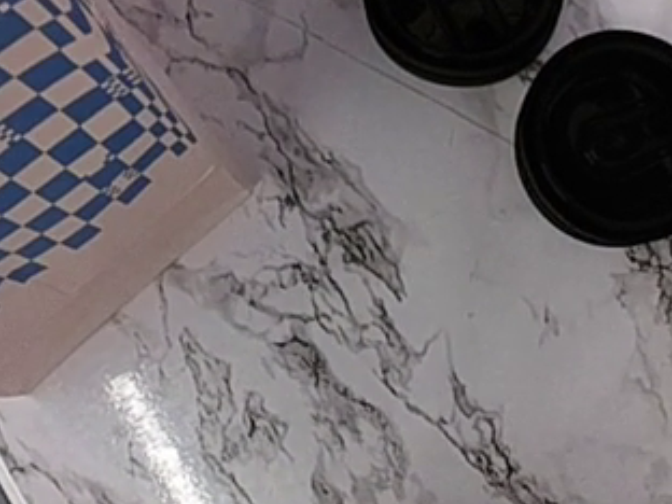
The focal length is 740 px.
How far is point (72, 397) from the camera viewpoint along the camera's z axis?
339 mm

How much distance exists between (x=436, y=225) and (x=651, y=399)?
0.128m

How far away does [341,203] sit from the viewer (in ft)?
1.103

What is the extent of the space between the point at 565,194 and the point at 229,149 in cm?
15.5

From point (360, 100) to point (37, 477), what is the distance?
0.793 feet

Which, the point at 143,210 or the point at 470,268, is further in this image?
the point at 470,268

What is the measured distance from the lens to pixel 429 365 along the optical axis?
0.326 m

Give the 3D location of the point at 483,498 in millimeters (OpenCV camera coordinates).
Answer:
(64, 112, 318)

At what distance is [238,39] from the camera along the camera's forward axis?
34.9cm

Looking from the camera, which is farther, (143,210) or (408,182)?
(408,182)

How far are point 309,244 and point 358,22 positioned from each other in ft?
0.357

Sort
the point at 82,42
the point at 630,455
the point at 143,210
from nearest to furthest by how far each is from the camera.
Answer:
the point at 82,42 < the point at 143,210 < the point at 630,455

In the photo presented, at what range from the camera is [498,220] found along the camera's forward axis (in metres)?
0.329

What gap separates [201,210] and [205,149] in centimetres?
5.3

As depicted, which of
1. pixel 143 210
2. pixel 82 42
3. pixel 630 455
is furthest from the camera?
pixel 630 455

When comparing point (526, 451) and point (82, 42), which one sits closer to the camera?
point (82, 42)

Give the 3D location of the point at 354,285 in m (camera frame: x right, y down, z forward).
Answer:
(0.008, 0.015, 0.332)

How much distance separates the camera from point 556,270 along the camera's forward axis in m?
0.325

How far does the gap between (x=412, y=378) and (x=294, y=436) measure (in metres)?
0.059

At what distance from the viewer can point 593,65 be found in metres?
0.287

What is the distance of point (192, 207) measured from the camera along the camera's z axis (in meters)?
0.293

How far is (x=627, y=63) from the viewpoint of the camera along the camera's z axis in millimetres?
286

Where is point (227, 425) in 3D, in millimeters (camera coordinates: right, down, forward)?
(-50, 79, 331)
